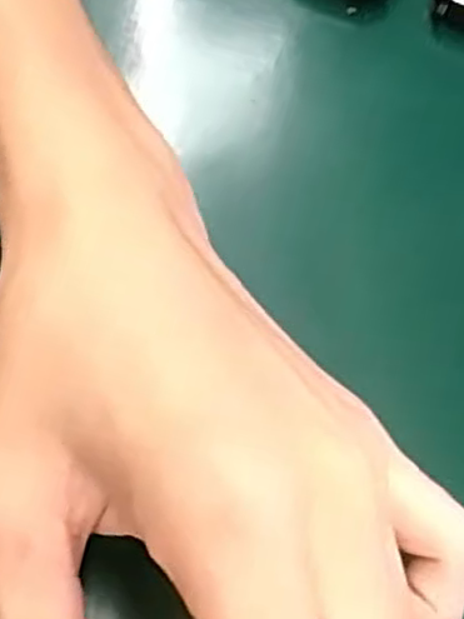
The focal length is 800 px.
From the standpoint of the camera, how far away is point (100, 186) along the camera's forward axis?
7.67 inches

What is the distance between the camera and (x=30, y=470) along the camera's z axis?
0.523ft

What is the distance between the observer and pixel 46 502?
159 mm

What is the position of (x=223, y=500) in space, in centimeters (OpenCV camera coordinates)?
(-0.2, 3.2, 13.4)

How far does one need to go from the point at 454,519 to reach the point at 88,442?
88mm

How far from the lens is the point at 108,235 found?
0.612 ft

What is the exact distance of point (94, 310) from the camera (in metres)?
0.169

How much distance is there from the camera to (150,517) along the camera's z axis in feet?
0.468

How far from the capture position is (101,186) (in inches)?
7.67

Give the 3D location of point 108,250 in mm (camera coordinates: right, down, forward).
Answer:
(-29, -14, 183)

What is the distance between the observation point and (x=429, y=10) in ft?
1.051

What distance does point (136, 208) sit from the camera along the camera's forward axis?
0.636 ft

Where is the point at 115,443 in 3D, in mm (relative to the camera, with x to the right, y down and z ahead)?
(-22, 25, 148)
